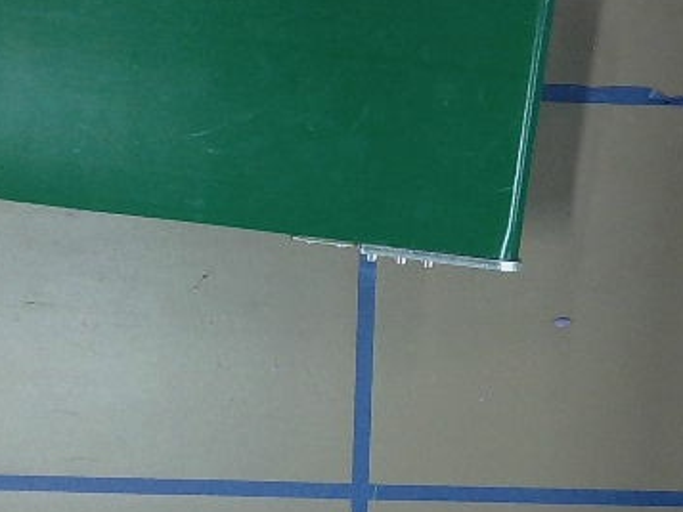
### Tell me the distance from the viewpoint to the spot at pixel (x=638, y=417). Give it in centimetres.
51.5 centimetres

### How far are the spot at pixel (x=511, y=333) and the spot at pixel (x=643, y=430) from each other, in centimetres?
10.1 centimetres

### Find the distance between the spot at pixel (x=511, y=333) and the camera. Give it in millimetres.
511 millimetres

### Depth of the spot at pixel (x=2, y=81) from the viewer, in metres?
0.436 metres

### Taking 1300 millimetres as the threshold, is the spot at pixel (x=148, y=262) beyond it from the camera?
No

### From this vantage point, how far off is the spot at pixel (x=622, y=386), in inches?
20.2 inches

